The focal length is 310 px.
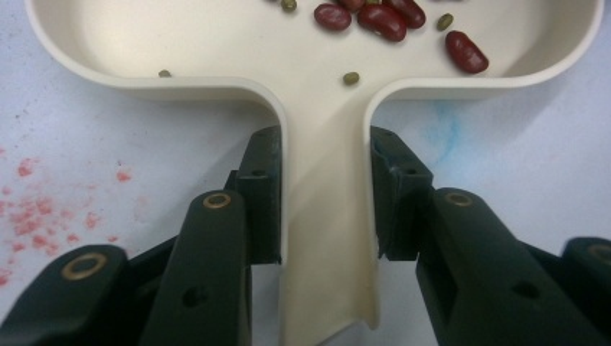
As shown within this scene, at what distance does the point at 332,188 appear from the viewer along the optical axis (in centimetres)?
10.0

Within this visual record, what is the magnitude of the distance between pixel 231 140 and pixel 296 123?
24mm

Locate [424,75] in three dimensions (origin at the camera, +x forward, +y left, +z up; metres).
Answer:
(0.106, -0.040, 0.033)

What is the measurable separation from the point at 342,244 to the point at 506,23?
9.5cm

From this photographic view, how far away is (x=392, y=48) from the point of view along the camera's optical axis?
0.107 metres

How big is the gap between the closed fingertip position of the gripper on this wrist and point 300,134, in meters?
0.012

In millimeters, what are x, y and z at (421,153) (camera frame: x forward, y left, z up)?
(112, -41, 7)

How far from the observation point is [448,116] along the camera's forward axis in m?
0.113

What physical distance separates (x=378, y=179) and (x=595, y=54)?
0.356 ft

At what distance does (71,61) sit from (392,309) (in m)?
0.123

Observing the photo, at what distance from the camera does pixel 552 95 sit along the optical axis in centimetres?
11.6

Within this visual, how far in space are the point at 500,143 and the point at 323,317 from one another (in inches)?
3.45

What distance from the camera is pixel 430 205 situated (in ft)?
0.223

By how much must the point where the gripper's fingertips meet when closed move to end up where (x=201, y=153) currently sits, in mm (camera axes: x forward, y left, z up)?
(1, 41, 2)

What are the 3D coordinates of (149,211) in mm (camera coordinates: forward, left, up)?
(106, 53, -13)

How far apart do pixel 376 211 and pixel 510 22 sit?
85mm

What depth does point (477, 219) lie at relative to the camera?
6.1cm

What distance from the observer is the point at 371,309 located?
0.293 feet

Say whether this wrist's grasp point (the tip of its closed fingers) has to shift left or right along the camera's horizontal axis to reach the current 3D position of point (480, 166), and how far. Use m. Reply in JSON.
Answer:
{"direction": "right", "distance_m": 0.058}

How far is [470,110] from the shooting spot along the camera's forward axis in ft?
0.373

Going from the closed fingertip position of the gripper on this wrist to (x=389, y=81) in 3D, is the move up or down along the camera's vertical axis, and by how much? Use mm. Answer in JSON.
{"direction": "up", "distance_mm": 26}

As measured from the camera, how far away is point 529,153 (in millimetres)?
114
